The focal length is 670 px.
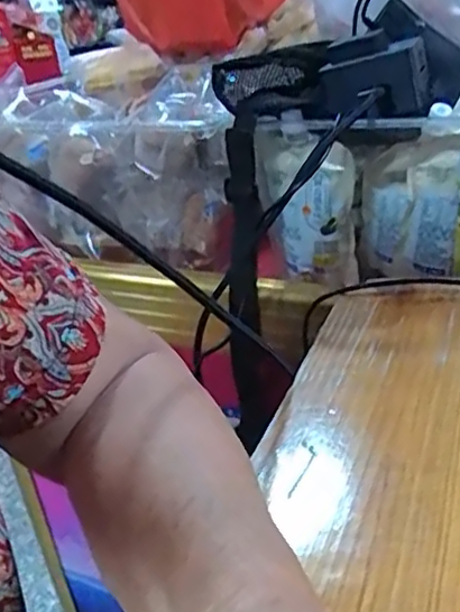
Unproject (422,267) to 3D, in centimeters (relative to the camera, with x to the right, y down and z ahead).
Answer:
(15.7, -3.1, 54.1)

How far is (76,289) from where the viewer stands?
0.29 metres

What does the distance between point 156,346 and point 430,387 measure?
148mm

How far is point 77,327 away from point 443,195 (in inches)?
13.21

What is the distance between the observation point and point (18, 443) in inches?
12.63

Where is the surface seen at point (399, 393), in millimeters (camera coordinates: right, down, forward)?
(91, 47, 353)

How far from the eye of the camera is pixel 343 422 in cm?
33.8

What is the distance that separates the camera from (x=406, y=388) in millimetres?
357

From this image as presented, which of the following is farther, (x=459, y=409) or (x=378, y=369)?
(x=378, y=369)

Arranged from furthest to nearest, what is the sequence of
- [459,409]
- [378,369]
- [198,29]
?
[198,29], [378,369], [459,409]

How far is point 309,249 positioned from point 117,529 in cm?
37.0

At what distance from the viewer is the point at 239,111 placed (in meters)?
0.52

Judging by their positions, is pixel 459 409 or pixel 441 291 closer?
pixel 459 409

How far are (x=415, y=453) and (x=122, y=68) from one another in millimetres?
663

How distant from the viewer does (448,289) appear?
44.8 centimetres

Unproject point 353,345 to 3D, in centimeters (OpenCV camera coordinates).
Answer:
(7.6, 2.4, 40.5)

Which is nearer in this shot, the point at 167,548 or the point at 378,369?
the point at 167,548

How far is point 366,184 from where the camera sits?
1.793ft

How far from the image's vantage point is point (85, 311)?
290 millimetres

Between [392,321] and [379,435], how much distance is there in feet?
0.41

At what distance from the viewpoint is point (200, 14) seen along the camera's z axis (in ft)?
2.73

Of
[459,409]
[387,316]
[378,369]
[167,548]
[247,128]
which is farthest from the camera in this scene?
[247,128]
